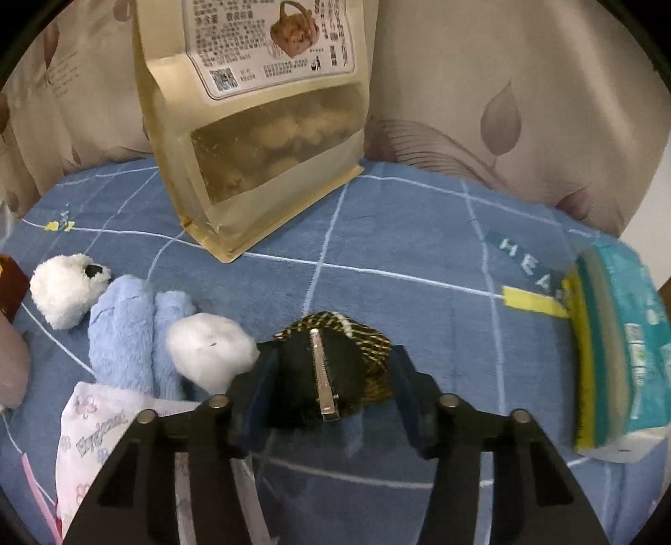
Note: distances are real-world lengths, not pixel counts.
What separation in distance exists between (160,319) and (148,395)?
4.1 centimetres

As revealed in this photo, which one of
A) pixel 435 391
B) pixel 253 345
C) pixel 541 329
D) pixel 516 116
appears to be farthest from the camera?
pixel 516 116

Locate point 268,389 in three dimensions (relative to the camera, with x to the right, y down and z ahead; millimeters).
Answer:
(-26, 42, 94)

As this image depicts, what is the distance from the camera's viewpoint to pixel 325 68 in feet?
0.452

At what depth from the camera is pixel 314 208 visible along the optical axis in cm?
20.5

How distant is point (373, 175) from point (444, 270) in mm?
128

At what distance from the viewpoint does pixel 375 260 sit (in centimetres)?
17.3

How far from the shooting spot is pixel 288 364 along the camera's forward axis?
0.369 feet

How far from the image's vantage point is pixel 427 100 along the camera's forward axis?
20.2 cm

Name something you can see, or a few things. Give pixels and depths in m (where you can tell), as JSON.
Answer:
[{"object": "white plush", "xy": [67, 289]}, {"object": "black hair bow", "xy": [302, 377], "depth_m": 0.108}, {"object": "teal tissue pack", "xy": [621, 348]}, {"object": "white pompom", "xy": [210, 352], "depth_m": 0.093}, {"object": "tall snack pouch", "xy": [260, 126], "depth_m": 0.128}, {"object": "floral packet", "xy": [105, 440]}]

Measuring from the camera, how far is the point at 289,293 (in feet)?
0.510

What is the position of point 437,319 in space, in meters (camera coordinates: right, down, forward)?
(0.063, 0.021, 0.147)

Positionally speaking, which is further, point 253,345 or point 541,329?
point 541,329

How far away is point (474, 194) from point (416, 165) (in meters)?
0.075

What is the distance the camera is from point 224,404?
0.072 m

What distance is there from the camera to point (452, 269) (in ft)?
0.558

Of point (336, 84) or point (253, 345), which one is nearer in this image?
point (253, 345)

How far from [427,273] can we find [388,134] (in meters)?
0.174
